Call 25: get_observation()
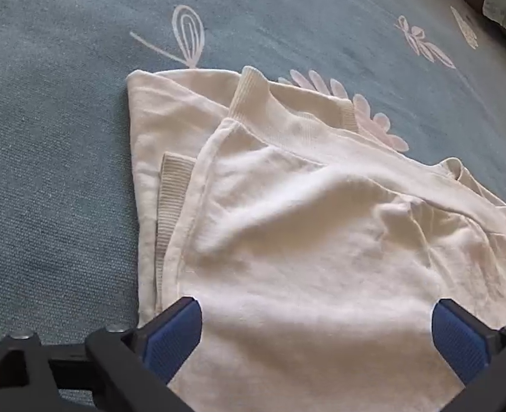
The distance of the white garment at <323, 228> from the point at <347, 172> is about 1.8 inches.
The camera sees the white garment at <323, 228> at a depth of 9.9 inches.
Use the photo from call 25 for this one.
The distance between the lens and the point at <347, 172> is 10.8 inches.
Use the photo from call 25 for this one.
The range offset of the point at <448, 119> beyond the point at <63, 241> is 11.3 inches.
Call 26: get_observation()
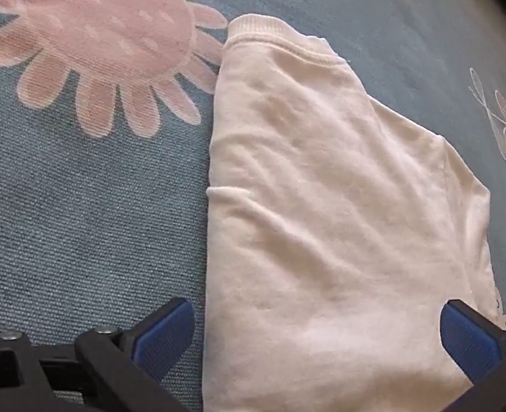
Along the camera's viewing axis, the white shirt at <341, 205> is 8.1 inches out.
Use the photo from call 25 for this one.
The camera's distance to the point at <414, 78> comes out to 18.6 inches.
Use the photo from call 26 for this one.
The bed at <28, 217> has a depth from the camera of 5.7 inches.
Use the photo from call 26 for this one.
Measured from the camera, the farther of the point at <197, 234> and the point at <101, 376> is the point at <197, 234>.
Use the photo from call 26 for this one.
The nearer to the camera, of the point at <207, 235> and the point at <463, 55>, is the point at <207, 235>.
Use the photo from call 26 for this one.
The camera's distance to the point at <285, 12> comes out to 11.1 inches.
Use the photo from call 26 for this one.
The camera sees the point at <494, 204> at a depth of 15.7 inches.
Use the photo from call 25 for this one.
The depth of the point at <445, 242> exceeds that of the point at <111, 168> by 4.1 inches.
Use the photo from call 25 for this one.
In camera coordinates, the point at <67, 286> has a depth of 6.9 inches.
